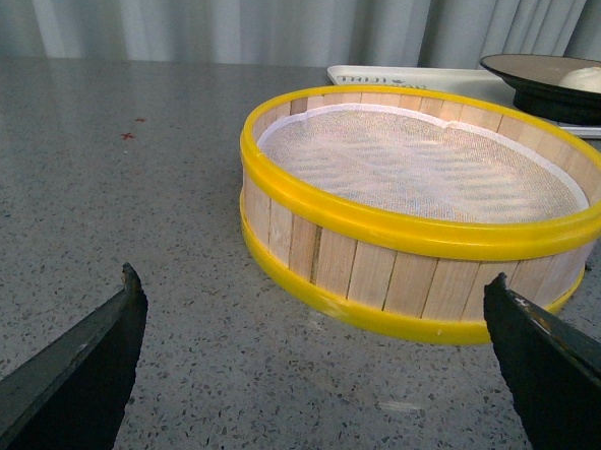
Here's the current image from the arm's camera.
Q: In this wrist-cam shot, is the yellow-rimmed wooden steamer basket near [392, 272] on the left or the right side of the fingers?
A. left
B. right
A: B
Q: How much more must the gripper move forward for its fingers to be level with the yellow-rimmed wooden steamer basket?
A. 66mm
B. 312mm
C. 111mm
D. 186mm
A: A
